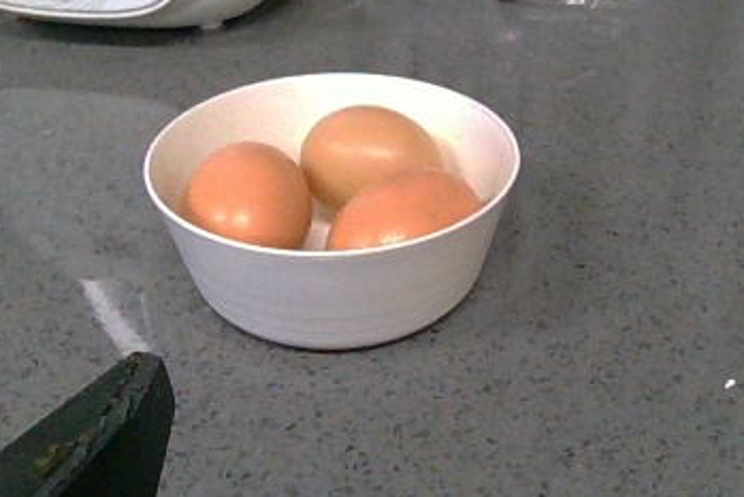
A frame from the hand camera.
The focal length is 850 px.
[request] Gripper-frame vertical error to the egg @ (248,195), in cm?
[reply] Down 6.2 cm
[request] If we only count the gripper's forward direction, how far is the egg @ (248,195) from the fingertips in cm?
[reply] 14.9 cm
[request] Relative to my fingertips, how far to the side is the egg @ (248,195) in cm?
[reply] Left 6.5 cm
